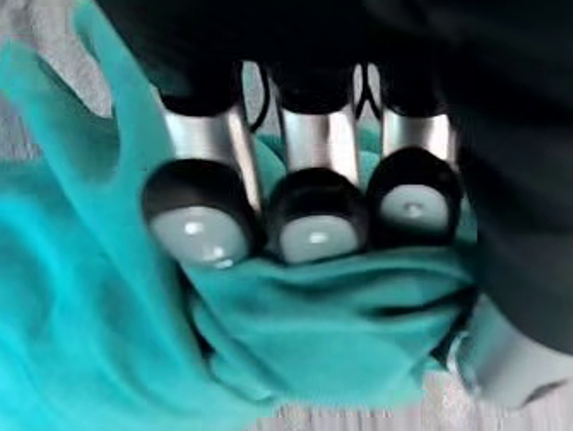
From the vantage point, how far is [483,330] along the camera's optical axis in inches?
4.45

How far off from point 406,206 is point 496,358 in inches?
1.65

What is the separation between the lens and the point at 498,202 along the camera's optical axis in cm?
8.3

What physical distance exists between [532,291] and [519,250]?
12 millimetres

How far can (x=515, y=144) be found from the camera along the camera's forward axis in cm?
7.0

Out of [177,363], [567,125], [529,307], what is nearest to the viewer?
[567,125]

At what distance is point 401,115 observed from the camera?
0.13m

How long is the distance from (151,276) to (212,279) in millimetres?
22

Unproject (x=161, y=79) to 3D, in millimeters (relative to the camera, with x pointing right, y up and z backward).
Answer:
(-23, 26, -110)

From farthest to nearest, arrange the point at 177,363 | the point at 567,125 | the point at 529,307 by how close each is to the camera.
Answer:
the point at 177,363, the point at 529,307, the point at 567,125

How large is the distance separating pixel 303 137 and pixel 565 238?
66 mm

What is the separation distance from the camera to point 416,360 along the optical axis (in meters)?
0.14

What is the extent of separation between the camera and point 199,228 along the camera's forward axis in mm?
116

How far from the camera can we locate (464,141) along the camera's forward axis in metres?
0.08

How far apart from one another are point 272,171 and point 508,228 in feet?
0.30

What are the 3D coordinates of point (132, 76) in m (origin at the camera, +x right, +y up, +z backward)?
(-0.041, 0.038, -0.160)

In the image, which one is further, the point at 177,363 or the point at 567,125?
the point at 177,363

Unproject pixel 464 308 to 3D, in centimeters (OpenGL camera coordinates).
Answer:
(4.4, -2.3, -12.0)

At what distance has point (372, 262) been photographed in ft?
0.39

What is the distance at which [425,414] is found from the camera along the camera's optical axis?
2.230 ft

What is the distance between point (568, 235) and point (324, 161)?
64mm

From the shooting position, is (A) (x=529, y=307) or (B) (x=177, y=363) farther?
(B) (x=177, y=363)
